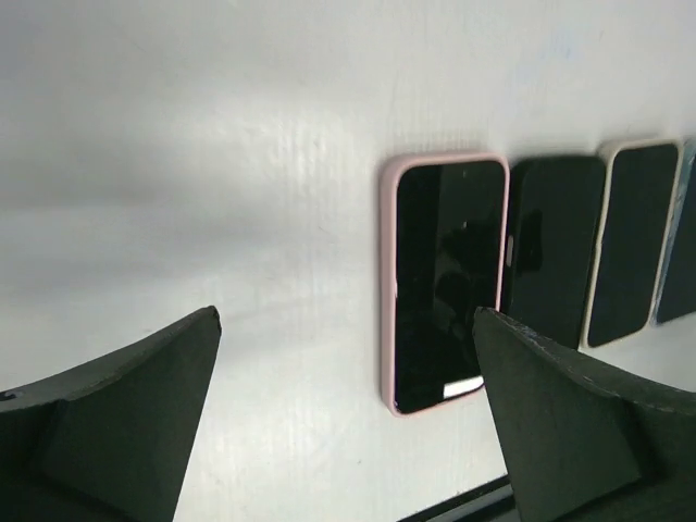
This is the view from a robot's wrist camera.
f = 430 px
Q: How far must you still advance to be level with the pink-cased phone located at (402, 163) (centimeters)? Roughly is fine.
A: 9 centimeters
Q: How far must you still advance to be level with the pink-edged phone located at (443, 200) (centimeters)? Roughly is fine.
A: 9 centimeters
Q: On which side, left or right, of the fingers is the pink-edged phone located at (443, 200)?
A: right
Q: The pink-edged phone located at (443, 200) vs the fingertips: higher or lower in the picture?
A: higher
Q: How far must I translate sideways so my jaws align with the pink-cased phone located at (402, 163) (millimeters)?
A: 27 millimeters right
